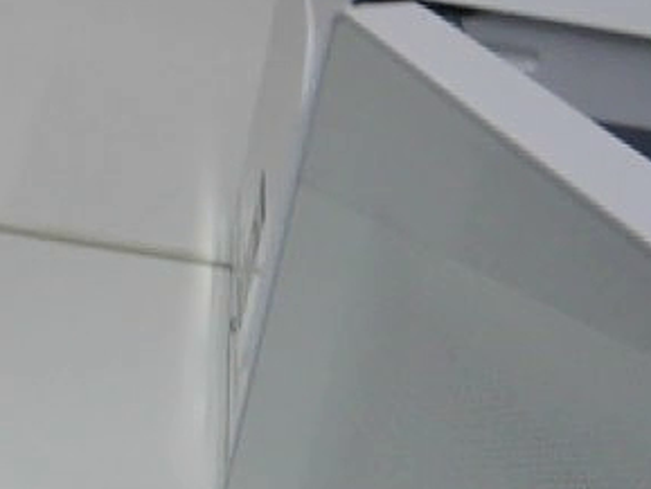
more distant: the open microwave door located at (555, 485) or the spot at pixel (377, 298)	The spot at pixel (377, 298).
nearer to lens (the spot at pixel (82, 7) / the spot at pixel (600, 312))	The spot at pixel (600, 312).
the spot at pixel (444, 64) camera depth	307 millimetres.
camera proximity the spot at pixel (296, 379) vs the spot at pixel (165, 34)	The spot at pixel (296, 379).
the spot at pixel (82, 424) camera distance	501 millimetres.
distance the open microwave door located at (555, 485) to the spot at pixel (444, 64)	114 millimetres.
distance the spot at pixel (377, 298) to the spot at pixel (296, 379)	58 millimetres.
